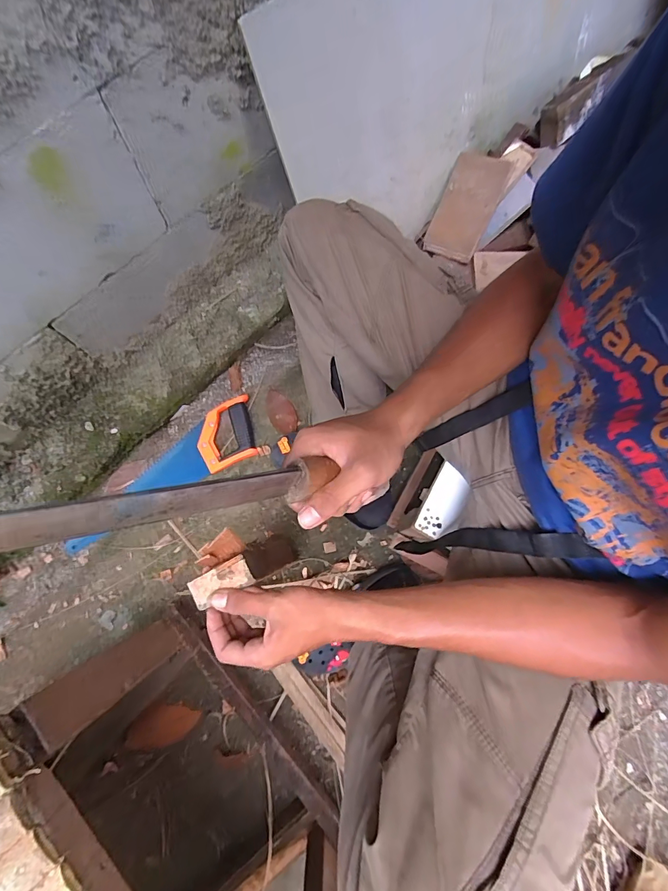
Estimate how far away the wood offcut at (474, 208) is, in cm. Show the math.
Edge pixels: (490, 156), (446, 258)
Real size ≈ 23.0 cm
Size in pixels = √((490 - 446)² + (258 - 156)²) = 111 px
Focal length ≈ 400 px
Depth = focal length × real size / size in pixels = 400 × 23.0 / 111 = 82.9 cm
